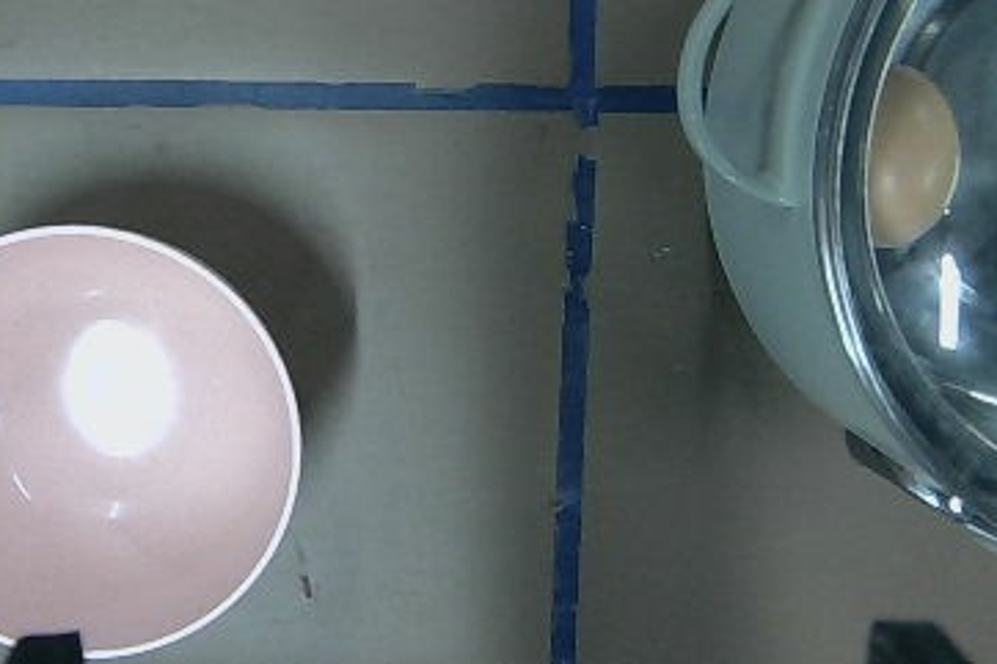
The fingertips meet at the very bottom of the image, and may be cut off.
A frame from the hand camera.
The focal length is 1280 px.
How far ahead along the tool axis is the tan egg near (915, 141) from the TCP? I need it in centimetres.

24.6

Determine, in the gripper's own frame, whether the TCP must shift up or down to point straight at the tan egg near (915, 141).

up

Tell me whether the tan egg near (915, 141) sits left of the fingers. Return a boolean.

False

